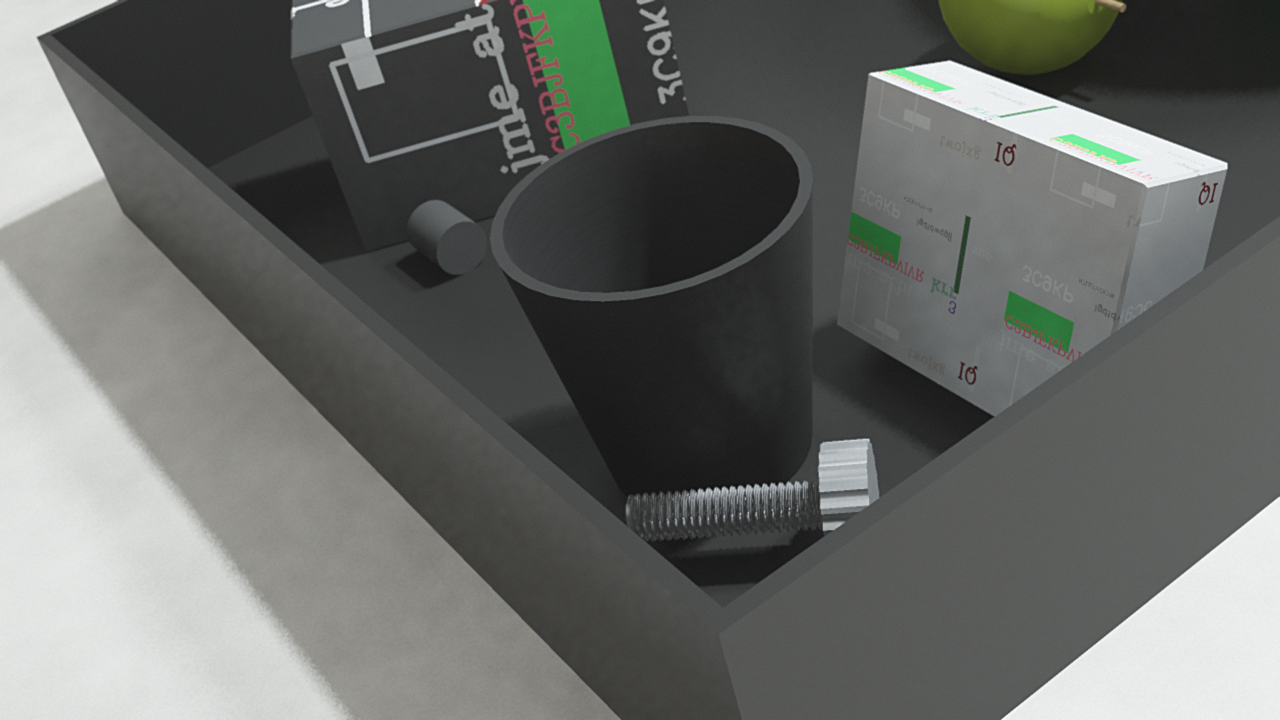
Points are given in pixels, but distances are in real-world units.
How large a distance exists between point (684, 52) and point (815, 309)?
0.180 m

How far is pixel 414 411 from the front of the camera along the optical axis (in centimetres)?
36.2

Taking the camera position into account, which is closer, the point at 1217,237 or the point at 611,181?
the point at 611,181

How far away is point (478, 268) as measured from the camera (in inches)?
19.81

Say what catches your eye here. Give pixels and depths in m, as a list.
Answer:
- bolt (766, 504): 0.361 m
- cup (685, 345): 0.346 m

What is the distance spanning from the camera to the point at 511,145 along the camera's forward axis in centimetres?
51.2

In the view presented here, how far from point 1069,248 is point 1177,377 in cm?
5.0

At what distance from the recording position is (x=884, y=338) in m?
0.409

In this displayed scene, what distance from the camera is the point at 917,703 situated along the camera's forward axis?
12.01 inches

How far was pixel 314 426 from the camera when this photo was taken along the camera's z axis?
460 millimetres

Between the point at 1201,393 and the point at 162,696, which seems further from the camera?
the point at 162,696

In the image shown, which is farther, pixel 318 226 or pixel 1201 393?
pixel 318 226

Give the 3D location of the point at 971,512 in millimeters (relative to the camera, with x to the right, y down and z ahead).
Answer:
(61, 28, 289)

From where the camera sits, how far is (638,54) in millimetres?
501

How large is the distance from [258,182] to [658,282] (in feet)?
0.756

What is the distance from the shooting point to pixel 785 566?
10.63 inches

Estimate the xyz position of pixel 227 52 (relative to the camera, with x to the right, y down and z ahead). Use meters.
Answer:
(-0.156, -0.116, 0.588)

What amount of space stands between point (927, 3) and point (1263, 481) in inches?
11.10
